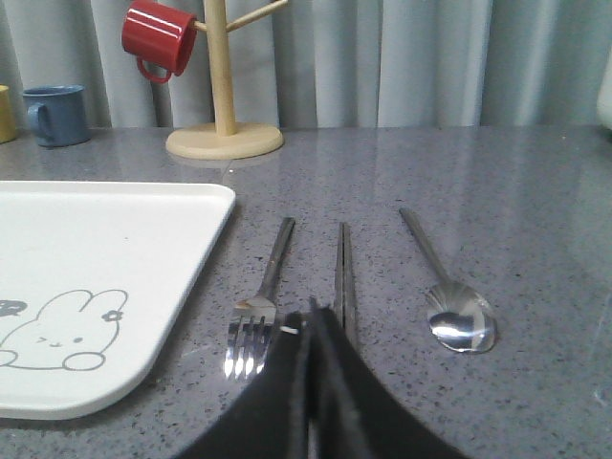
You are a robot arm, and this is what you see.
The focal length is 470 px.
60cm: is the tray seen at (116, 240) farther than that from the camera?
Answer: no
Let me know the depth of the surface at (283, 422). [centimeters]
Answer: 6.9cm
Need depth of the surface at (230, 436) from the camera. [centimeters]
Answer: 6.6cm
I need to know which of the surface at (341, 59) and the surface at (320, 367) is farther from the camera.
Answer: the surface at (341, 59)
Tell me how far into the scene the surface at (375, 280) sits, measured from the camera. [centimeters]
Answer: 30.5cm
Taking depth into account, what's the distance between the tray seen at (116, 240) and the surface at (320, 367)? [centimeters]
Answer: 30.9cm
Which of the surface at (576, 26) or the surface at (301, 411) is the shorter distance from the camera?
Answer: the surface at (301, 411)
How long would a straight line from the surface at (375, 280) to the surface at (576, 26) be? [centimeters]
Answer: 54.0cm
